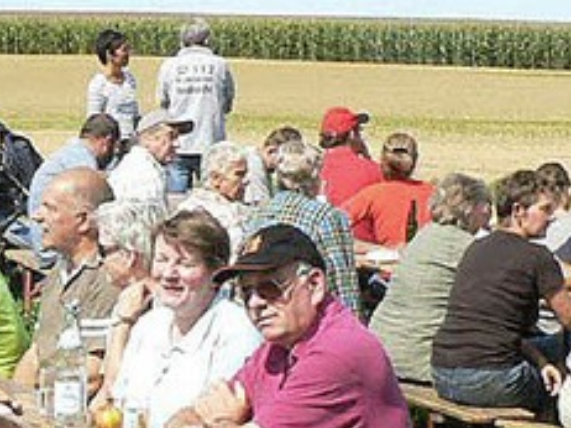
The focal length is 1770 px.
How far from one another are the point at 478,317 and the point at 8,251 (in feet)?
19.0

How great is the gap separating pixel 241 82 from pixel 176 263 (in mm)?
48587

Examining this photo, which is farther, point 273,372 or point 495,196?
point 495,196

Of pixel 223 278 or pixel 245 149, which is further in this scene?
pixel 245 149

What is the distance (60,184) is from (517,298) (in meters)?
1.98

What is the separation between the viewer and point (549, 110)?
44.5 metres

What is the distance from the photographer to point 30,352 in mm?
6595

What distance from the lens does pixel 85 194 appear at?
667 centimetres

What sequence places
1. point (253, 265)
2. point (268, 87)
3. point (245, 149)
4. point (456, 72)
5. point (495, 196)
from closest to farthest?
point (253, 265)
point (495, 196)
point (245, 149)
point (268, 87)
point (456, 72)

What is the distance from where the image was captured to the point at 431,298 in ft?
26.1

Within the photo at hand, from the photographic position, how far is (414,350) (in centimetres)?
800

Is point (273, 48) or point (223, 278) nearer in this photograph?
point (223, 278)

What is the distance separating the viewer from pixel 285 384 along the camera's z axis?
4783 mm

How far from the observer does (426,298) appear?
796 centimetres

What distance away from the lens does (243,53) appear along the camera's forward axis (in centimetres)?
7037

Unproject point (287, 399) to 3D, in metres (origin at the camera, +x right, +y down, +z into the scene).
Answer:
(0.01, 0.50, 4.73)

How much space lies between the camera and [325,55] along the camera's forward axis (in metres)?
69.9

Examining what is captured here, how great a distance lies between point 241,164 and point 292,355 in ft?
14.6

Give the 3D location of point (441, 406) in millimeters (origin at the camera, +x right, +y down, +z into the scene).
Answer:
(665, 823, 7574)

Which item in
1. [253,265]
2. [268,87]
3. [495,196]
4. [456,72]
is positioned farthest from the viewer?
[456,72]

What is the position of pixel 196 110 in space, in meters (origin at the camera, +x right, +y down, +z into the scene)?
(-0.73, -0.85, 14.46)

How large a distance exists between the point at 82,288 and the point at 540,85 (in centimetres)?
4901

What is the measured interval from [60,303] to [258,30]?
209 ft
